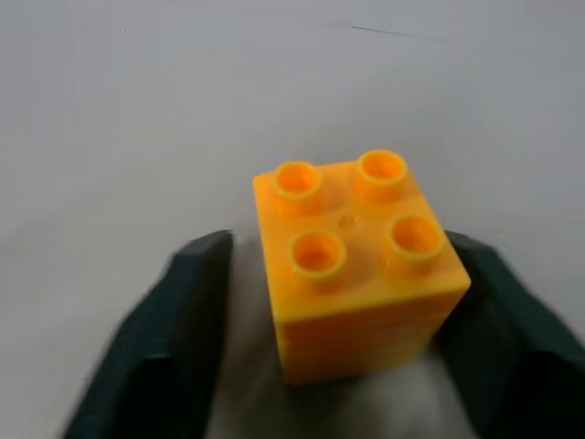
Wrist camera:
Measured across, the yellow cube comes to 35 millimeters.
